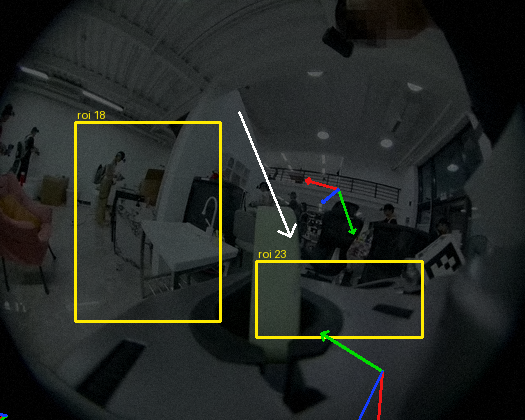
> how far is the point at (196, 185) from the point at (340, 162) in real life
Just about 6.90 m.
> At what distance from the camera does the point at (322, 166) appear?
About 6.16 m from the camera.
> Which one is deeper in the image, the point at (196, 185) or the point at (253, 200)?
The more distant is the point at (253, 200).
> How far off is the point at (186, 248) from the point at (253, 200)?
Close to 3.68 m.
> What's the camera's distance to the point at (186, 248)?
Depth: 0.67 m.
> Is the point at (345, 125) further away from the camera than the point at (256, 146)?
yes
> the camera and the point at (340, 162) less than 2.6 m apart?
no
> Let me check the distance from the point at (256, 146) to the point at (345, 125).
Straight line: 4.54 m.
